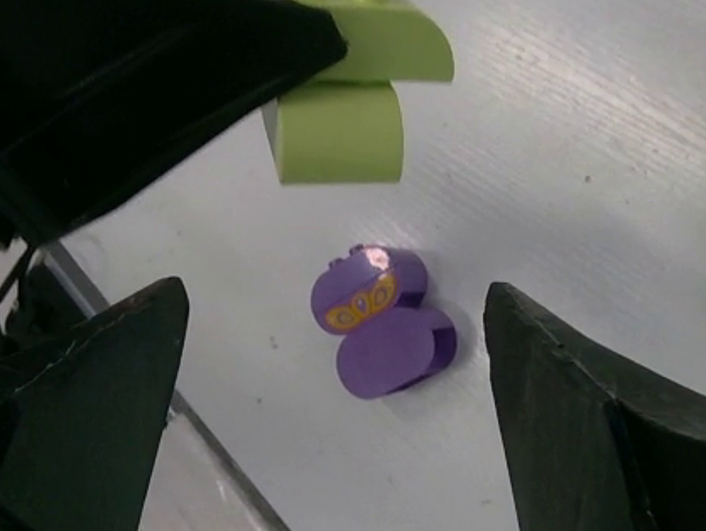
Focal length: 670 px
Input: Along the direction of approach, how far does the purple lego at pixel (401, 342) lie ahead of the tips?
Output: 9.1 cm
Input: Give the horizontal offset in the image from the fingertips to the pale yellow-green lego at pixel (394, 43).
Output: Right: 1.4 cm
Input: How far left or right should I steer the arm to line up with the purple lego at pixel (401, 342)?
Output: Right: 2.8 cm
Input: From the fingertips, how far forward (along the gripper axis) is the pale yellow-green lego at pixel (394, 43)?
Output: 5.7 cm
